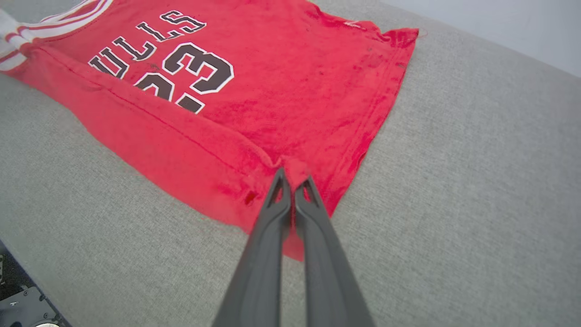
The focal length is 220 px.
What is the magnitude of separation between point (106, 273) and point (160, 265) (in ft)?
0.139

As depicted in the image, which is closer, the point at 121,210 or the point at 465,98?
the point at 121,210

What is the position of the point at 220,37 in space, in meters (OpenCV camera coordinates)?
(-0.076, -0.137, 0.245)

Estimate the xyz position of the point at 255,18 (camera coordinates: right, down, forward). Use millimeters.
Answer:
(-39, -168, 260)

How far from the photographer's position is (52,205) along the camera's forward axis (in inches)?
7.01

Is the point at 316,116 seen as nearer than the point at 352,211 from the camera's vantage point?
No

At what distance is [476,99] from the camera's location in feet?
0.720

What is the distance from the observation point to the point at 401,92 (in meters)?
0.218

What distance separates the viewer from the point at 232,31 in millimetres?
251

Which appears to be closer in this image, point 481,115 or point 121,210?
point 121,210

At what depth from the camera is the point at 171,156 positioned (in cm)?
17.9

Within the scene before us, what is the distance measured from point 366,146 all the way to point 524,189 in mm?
138

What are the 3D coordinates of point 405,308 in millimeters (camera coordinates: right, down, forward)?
(77, 99, 143)

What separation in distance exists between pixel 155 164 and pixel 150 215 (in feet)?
0.135

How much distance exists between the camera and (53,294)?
0.503 feet

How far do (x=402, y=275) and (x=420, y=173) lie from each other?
81 millimetres

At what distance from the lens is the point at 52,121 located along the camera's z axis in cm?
21.1

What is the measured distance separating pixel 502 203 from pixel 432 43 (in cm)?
19.9

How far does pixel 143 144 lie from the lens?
0.612ft

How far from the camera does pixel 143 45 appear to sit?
245 mm

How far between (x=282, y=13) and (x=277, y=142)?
17.4cm
